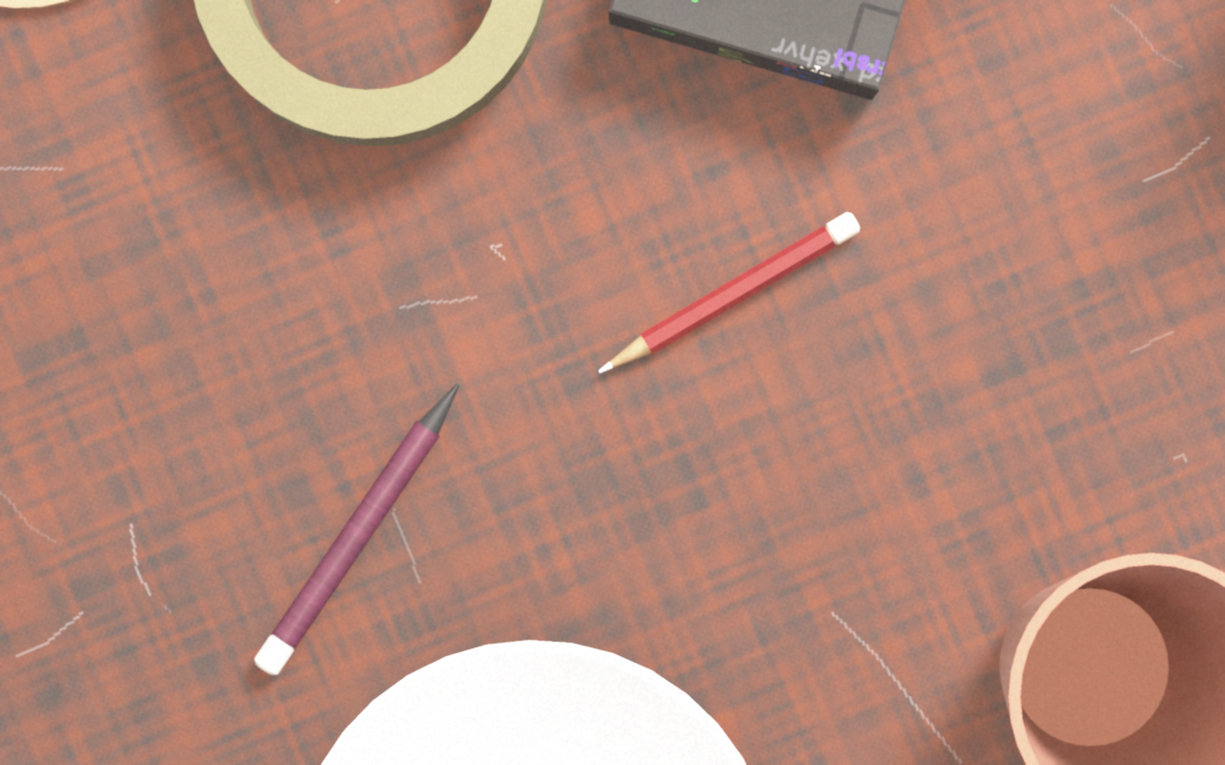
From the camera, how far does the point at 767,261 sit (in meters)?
0.904

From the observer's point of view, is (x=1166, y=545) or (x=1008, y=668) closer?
(x=1008, y=668)

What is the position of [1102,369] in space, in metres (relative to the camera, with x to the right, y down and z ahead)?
(0.146, -0.004, 0.908)

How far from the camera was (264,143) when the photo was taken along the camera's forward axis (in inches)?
35.81

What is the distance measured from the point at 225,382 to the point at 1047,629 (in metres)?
0.255

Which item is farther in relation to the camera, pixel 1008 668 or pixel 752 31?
pixel 752 31

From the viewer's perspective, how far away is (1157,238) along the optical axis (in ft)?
2.982

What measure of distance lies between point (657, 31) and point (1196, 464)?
205mm

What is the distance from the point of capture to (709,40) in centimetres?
88.4

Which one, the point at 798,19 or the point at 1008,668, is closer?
the point at 1008,668

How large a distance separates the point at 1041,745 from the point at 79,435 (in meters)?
0.296

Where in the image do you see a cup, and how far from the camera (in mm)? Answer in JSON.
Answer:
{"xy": [1121, 666], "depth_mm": 902}

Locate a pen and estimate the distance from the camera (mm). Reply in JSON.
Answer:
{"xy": [353, 537], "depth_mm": 899}

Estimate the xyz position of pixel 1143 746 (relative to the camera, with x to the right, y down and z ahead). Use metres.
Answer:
(0.154, 0.106, 0.885)

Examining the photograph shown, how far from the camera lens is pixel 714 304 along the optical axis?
902 mm

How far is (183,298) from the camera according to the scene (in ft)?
2.981

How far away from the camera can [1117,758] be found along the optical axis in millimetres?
882

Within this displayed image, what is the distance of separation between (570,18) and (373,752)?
225 millimetres

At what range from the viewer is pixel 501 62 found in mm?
886
